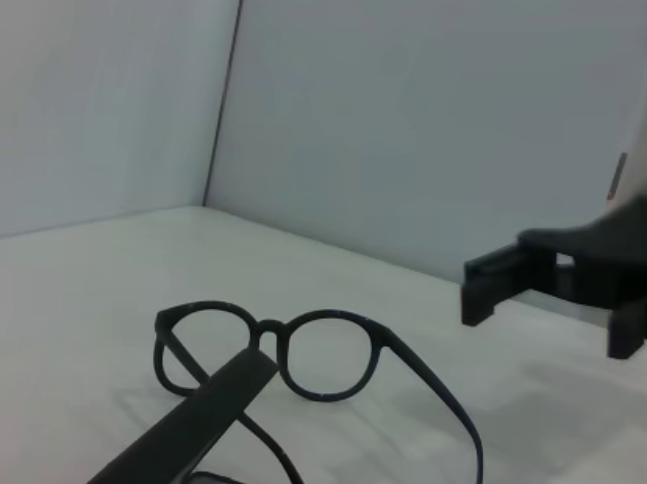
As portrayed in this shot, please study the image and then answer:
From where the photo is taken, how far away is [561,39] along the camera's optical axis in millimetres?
881

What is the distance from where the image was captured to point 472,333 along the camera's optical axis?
2.546ft

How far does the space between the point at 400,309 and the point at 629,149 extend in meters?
0.265

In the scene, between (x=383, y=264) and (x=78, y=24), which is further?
(x=383, y=264)

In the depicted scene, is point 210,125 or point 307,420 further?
point 210,125

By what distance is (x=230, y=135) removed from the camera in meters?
1.004

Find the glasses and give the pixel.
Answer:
[294,361]

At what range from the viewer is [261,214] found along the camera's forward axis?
100.3 centimetres

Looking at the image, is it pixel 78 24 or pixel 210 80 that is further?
pixel 210 80

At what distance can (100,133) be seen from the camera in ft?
2.659

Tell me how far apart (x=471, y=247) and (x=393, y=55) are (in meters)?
0.199

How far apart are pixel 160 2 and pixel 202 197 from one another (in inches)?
9.64

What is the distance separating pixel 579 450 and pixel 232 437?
0.222 metres

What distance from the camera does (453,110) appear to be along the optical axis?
3.019ft

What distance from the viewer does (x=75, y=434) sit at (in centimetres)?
44.8

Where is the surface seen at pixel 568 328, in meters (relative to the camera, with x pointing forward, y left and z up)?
(0.861, -0.215, -0.077)

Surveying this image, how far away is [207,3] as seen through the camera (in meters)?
0.915

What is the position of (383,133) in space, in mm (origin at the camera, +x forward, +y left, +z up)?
(946, -58, 106)
